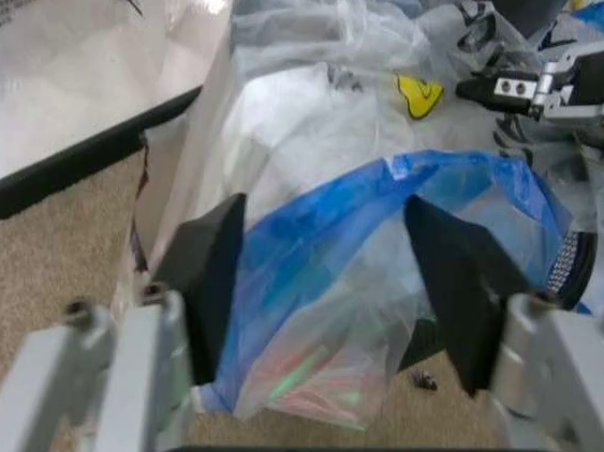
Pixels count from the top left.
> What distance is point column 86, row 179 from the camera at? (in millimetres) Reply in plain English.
The camera is separated from point column 86, row 179 by 519 mm.
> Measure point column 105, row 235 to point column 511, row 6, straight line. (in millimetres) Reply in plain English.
Point column 105, row 235 and point column 511, row 6 sit about 764 mm from each other.
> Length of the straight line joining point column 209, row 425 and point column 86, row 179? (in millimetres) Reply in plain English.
The real-world distance between point column 209, row 425 and point column 86, row 179 is approximately 334 mm.
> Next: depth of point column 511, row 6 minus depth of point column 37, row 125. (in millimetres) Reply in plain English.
Taking point column 37, row 125 as the reference, point column 511, row 6 is farther away by 220 mm.
